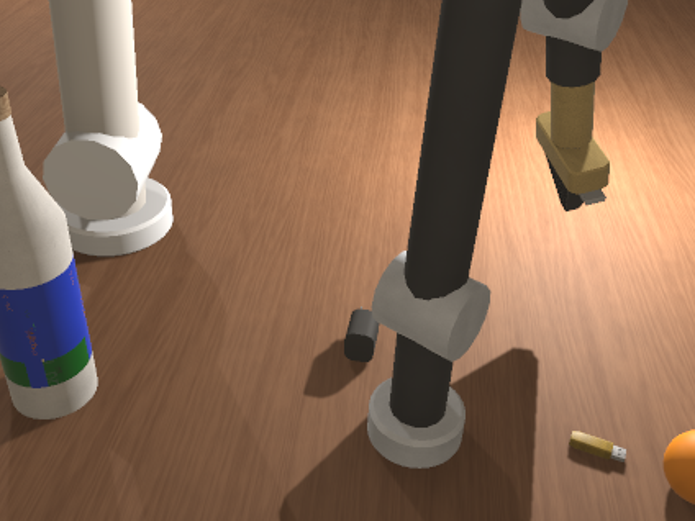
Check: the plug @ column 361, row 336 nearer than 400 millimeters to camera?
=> no
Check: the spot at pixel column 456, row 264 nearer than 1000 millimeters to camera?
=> yes
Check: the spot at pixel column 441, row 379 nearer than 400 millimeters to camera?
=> no
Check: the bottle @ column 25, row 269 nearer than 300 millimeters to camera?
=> no
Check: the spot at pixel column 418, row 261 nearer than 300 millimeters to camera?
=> no
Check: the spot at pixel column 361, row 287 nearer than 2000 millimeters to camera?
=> yes
